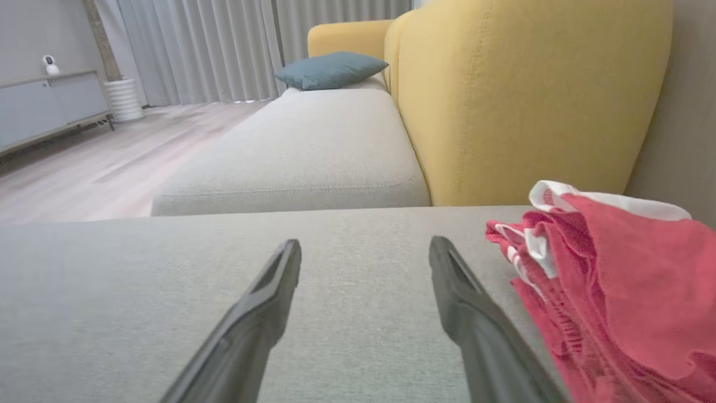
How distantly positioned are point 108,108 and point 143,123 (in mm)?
275

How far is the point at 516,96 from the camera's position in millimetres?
459

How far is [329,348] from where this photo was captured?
22.1cm

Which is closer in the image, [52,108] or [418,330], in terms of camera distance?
[418,330]

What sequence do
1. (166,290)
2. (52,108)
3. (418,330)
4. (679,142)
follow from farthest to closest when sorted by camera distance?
(52,108)
(679,142)
(166,290)
(418,330)

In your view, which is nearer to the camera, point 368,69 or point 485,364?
point 485,364

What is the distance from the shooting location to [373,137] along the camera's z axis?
789 millimetres

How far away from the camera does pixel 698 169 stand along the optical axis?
414mm

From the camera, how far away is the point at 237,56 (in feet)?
11.628

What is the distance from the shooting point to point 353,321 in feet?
0.792

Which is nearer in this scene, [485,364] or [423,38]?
[485,364]

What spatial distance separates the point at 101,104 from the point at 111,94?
291 millimetres

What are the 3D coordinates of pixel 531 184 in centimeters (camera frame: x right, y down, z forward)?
(27.9, -2.7, 51.1)

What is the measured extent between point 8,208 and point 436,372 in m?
2.105

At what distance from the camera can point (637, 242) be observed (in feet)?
0.562

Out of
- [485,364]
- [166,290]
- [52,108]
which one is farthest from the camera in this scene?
[52,108]

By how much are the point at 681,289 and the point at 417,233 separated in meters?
0.226

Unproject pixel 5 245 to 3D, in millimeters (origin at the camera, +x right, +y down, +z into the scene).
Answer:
(-472, 58, 407)

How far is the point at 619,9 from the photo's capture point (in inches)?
16.09

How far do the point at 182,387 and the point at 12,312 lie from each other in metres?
0.365

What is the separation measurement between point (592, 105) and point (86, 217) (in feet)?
5.577

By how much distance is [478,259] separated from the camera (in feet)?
1.003

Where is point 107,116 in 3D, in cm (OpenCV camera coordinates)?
(-214.4, -72.6, 275.2)
